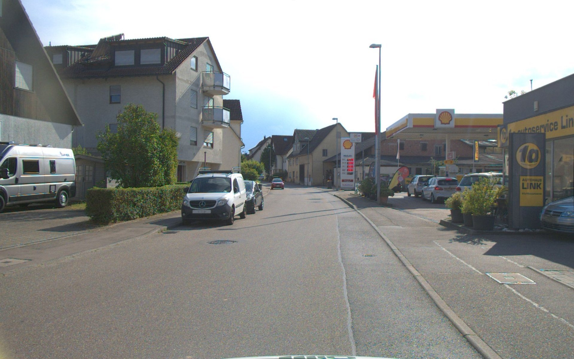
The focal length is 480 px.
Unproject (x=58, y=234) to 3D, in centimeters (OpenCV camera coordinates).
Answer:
(-625, 147, 1294)

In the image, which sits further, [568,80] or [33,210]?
[33,210]

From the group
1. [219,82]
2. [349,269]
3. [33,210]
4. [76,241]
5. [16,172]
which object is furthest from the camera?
[219,82]

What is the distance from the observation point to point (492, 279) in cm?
731

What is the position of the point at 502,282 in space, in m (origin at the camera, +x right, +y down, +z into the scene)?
(3.11, 1.48, 7.11)

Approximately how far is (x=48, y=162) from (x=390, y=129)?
2613 cm

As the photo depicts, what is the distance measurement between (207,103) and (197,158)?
4.86 meters

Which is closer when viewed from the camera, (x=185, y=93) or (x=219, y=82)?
(x=185, y=93)

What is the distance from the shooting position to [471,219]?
1415 centimetres

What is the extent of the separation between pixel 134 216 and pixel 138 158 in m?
4.23

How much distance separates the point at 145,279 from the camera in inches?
291

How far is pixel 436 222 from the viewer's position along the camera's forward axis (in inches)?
673

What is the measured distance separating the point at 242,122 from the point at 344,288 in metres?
48.9

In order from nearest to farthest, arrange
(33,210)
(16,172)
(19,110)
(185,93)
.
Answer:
(16,172) < (33,210) < (19,110) < (185,93)

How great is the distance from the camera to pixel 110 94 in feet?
121

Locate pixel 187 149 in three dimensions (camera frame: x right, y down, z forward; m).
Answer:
(-7.98, -1.98, 37.14)

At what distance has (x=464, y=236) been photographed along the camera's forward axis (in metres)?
12.7

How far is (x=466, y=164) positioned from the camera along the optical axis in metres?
73.9

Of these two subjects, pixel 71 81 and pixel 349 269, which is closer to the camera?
pixel 349 269

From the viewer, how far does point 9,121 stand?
21794mm

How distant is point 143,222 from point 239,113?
4043cm

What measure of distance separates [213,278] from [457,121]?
27339 mm

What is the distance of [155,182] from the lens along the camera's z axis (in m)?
21.1
